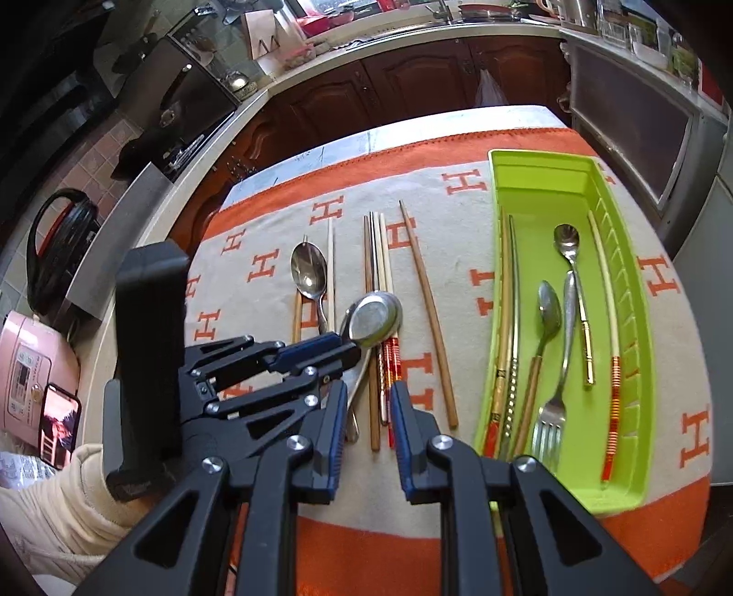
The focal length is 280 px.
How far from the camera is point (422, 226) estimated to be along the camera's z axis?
272 millimetres

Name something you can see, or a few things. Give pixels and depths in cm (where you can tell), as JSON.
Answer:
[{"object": "fork", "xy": [550, 416], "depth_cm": 15.2}, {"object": "green tray", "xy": [636, 367]}]

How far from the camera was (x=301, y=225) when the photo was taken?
34.8cm

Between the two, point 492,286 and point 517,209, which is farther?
point 517,209

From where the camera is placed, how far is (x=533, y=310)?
192 millimetres

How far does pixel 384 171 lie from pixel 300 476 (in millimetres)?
363

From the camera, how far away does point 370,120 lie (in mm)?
853

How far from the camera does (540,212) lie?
0.23m

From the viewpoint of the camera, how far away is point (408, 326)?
0.23 meters

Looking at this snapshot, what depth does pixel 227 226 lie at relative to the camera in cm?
44.0

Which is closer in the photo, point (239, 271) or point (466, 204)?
point (466, 204)

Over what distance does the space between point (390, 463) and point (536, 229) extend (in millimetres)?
239

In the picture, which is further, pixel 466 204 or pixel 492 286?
pixel 466 204

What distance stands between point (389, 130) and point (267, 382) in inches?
17.05

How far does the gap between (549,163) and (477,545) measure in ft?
1.01

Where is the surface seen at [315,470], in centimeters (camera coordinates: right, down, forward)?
(-1.5, 4.6, 7.4)

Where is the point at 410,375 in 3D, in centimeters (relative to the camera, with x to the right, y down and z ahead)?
(3.3, 4.5, 21.0)

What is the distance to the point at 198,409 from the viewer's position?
11.7 cm
